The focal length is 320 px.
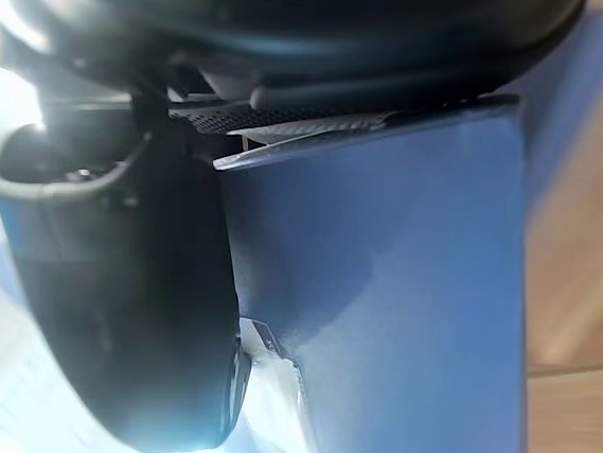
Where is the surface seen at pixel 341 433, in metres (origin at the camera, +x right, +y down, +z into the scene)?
(0.013, 0.066, 0.102)

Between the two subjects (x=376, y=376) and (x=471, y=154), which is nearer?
(x=471, y=154)

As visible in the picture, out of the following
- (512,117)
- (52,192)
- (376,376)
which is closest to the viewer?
(52,192)

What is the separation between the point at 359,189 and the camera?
70mm

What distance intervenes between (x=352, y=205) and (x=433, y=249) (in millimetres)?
21

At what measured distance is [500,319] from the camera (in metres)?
0.08

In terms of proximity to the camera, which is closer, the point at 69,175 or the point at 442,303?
the point at 69,175

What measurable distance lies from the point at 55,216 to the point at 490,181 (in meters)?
0.08

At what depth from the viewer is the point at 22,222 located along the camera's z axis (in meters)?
0.04

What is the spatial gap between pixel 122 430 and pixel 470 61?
0.09m

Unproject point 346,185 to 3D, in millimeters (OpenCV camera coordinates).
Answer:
(10, -9, 70)

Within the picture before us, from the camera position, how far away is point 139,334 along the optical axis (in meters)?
0.05

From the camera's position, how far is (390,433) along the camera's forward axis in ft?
0.33

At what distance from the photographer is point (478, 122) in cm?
6.3

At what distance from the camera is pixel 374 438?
10.1 cm

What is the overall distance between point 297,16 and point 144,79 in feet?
0.09

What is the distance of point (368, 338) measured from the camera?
8.4 centimetres

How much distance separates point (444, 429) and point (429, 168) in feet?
0.29

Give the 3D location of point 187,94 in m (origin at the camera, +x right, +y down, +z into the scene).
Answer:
(-0.021, -0.024, 0.059)

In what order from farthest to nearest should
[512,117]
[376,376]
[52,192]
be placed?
[376,376] → [512,117] → [52,192]

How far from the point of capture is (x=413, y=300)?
3.05 inches

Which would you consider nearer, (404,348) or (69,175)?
(69,175)

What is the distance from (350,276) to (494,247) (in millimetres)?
32
